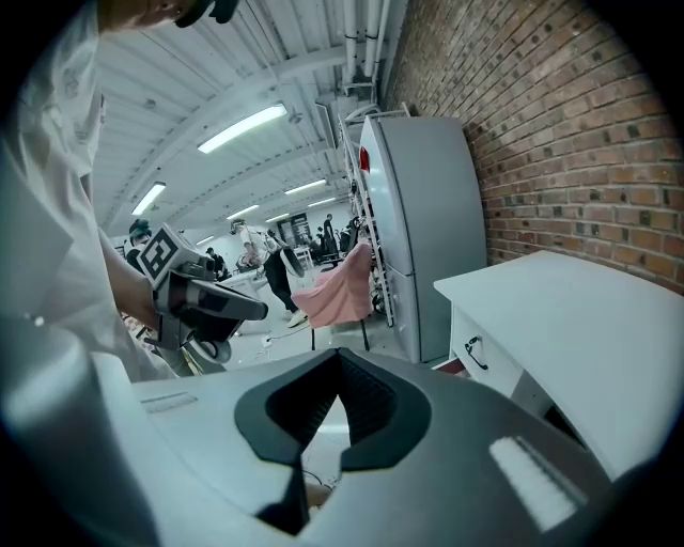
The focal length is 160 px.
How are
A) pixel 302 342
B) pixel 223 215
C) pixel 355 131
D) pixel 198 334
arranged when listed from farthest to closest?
1. pixel 223 215
2. pixel 302 342
3. pixel 355 131
4. pixel 198 334

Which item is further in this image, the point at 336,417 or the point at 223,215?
the point at 223,215

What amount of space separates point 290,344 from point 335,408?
97.1 cm

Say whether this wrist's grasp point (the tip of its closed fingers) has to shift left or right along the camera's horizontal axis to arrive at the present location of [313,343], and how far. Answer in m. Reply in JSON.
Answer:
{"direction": "left", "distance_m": 0.247}

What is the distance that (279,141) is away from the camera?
246.0 cm

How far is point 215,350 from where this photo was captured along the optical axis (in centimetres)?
94.1

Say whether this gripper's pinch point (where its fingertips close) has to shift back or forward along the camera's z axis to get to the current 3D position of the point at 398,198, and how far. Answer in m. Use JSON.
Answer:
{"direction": "forward", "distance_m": 0.618}

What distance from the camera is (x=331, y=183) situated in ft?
12.327

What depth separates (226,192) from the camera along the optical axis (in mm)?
3421

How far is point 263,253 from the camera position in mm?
1907

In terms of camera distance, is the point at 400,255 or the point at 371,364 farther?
the point at 400,255

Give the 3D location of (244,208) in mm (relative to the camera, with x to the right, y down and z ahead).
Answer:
(-2504, -1637, 3672)

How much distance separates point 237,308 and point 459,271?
1.032 meters

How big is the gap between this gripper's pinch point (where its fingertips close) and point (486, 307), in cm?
41.3

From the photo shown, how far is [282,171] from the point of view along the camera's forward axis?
11.154ft

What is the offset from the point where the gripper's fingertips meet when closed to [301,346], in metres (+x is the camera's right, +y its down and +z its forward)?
(-0.397, 0.729, 1.462)

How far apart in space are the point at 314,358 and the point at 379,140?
0.924m

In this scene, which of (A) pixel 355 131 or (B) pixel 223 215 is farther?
(B) pixel 223 215

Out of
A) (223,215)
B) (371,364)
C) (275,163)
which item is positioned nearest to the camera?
(371,364)

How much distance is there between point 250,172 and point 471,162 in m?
4.055

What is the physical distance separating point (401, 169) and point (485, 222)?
622 millimetres

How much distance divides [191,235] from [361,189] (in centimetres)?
512.7

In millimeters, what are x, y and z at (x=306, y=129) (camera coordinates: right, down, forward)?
(-623, -2571, 2327)

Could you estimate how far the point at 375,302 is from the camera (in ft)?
6.138

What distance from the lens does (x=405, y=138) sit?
649mm

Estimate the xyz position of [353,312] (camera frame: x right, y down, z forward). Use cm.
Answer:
(9.9, 32.4, 125.4)

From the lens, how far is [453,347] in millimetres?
517
